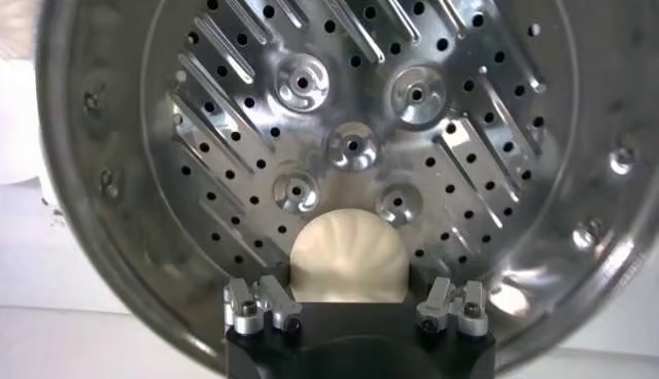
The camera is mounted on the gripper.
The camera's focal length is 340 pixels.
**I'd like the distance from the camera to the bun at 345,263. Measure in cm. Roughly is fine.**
It's about 24 centimeters away.

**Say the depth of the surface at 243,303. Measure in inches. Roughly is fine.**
I'd say 6 inches.

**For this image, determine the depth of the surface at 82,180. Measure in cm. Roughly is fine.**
Around 18 centimeters.

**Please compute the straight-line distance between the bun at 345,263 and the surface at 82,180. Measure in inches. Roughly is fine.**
Estimated: 6 inches.

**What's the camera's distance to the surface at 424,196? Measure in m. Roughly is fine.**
About 0.24 meters.

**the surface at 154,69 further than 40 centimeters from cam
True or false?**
False

